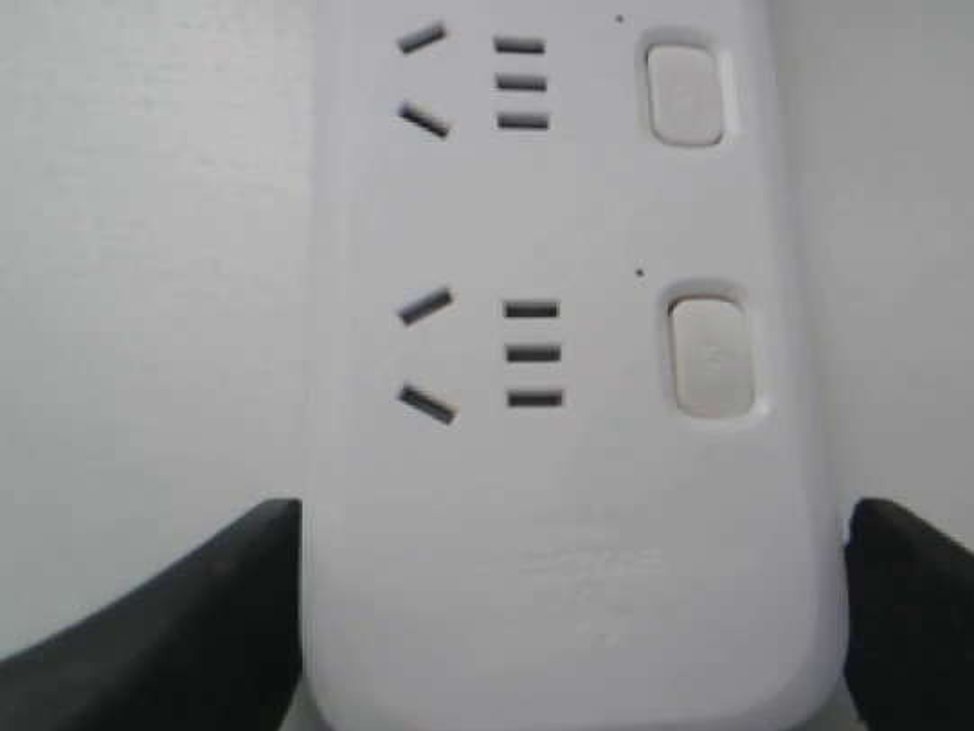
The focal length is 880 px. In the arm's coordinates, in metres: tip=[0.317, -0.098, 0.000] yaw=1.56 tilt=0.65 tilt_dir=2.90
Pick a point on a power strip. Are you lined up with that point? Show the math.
Power strip: at (573, 530)
Going straight down, the gripper lands at: (585, 599)
Error right in the image ≈ -0.002 m
Error up in the image ≈ 0.008 m
Image right, in the arm's axes = (cos(yaw), sin(yaw)) = (cos(1.56), sin(1.56)) = (0.011, 1.000)
Image up, in the arm's axes = (-sin(yaw), cos(yaw)) = (-1.000, 0.011)
Move = error right × image right + error up × image up = -0.002 × (0.011, 1.000) + 0.008 × (-1.000, 0.011) = (-0.008, -0.002) m
Goal = tip + move = (0.317, -0.098) + (-0.008, -0.002) = (0.309, -0.100) m
Distance to move = √((-0.008)² + (-0.002)²) = 0.008 m
Lined up (within 0.02 m)? 0.008 < 0.02, so yes
